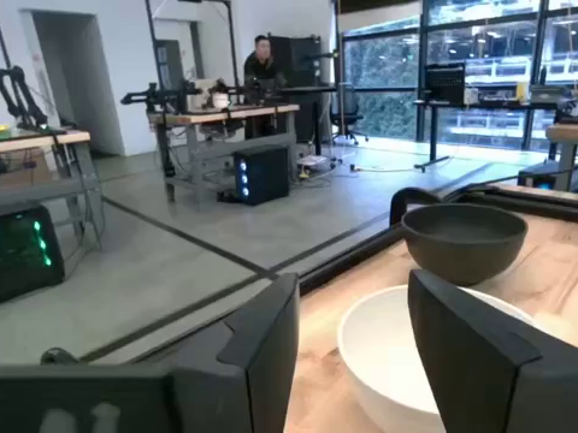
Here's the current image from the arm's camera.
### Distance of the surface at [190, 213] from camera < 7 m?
yes

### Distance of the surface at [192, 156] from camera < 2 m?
no

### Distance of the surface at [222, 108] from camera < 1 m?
no

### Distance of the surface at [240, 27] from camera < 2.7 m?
no

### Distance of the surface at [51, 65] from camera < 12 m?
yes

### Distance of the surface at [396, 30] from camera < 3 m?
no

